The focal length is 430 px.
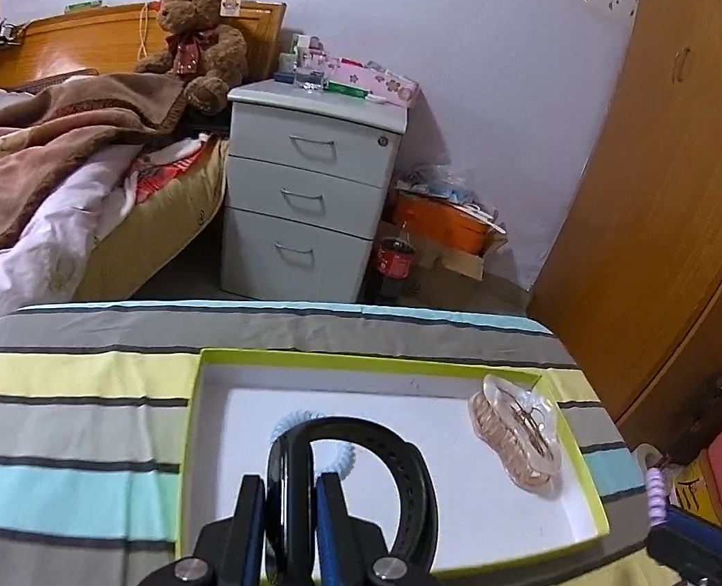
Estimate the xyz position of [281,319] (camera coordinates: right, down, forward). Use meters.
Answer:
(-0.068, 0.022, 0.358)

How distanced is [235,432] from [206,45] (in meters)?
1.073

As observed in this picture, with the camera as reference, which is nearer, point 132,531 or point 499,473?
point 132,531

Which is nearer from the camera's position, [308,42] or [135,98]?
[135,98]

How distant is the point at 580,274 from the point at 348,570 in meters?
1.266

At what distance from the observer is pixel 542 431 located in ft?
0.939

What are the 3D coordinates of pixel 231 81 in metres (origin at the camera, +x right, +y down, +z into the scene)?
(-0.307, -0.576, 0.987)

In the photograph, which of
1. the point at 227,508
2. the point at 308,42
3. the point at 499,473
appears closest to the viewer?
the point at 227,508

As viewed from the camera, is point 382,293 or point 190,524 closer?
point 190,524

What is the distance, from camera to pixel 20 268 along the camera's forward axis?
1.356 feet

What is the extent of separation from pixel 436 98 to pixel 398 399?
47.40 inches

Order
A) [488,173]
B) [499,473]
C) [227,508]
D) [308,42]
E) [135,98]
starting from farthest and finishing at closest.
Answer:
[488,173]
[308,42]
[135,98]
[499,473]
[227,508]

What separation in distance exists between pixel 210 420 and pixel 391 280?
0.979 meters

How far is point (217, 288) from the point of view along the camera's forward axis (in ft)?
3.850

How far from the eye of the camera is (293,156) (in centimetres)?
94.9

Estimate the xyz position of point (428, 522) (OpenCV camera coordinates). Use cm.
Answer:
(2.4, 7.0, 11.8)

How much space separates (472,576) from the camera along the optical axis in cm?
21.1

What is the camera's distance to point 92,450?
210mm

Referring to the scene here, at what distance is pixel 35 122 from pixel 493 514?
1288 millimetres

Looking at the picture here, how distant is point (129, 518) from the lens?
18.4cm

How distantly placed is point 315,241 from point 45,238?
0.681m

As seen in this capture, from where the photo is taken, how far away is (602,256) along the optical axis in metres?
1.034

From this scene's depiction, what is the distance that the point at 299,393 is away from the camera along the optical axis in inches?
11.59
